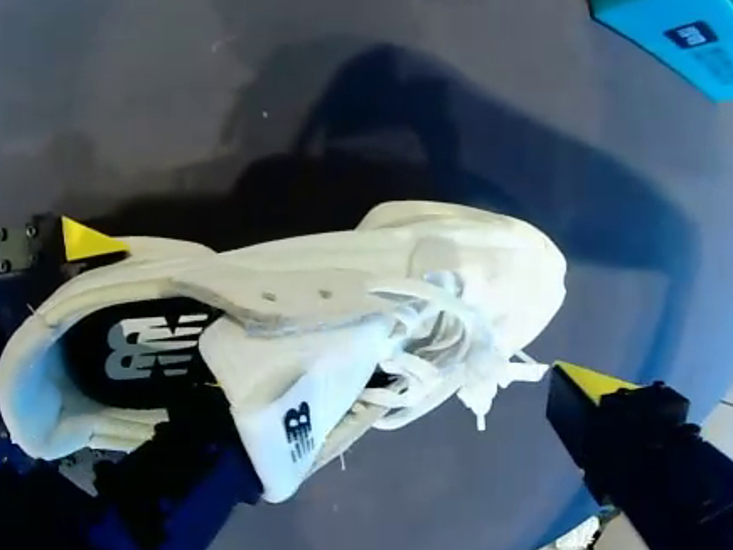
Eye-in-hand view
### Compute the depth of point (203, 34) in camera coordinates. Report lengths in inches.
6.3 inches.

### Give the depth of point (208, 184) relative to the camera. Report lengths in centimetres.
17.9 centimetres.

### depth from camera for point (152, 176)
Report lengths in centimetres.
17.0 centimetres.

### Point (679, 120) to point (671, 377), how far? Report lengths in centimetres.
36.1 centimetres.

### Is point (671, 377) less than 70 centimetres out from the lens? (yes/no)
Yes.

